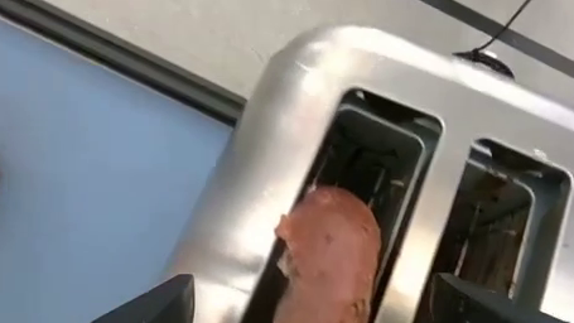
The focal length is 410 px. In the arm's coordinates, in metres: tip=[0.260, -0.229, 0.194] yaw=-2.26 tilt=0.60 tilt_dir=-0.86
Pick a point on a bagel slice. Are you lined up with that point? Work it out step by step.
Bagel slice: pixel (327, 304)
Going straight down, the gripper lands at: (312, 288)
Offset right in the image ≈ 0.002 m
Offset up in the image ≈ -0.004 m
Image right, in the arm's axes = (cos(yaw), sin(yaw)) = (cos(-2.26), sin(-2.26)) = (-0.636, -0.772)
Image up, in the arm's axes = (-sin(yaw), cos(yaw)) = (0.772, -0.636)
Move = offset right × image right + offset up × image up = 0.002 × (-0.636, -0.772) + (-0.004) × (0.772, -0.636) = (-0.004, 0.001) m
New position = tip + move = (0.260, -0.229) + (-0.004, 0.001) = (0.256, -0.228) m
Length of the move = √((-0.004)² + 0.001²) = 0.004 m
Lined up (within 0.02 m)? 0.004 < 0.02, so yes
